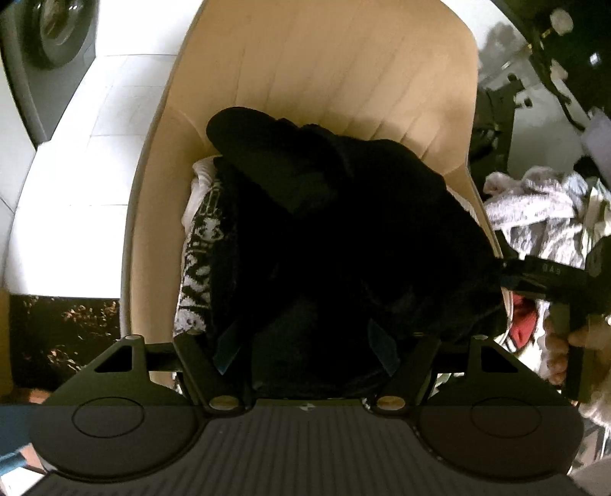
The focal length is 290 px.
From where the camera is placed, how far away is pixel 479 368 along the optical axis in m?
0.066

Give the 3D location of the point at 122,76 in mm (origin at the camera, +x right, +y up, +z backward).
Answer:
(-721, 682, -789)

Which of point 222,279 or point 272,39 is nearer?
point 222,279

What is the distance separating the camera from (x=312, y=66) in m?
0.286

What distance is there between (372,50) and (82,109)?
1.004 metres

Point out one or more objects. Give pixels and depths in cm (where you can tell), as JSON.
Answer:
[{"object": "tan chair", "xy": [325, 76], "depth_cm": 30.1}, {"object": "black garment", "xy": [344, 244]}]

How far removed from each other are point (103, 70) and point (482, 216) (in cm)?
134.5

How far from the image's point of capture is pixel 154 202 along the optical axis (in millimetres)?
217

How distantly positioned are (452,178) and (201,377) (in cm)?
47.3

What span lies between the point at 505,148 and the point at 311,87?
1.218m

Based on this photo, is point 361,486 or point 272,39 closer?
point 361,486

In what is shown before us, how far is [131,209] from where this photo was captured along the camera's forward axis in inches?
7.91

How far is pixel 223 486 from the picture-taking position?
3.5 centimetres

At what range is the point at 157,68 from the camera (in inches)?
34.05

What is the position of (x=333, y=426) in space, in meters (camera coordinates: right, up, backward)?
(0.006, -0.037, -0.052)

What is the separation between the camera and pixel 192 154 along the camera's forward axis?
10.21 inches

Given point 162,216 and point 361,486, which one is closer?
point 361,486

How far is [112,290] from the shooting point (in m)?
0.613
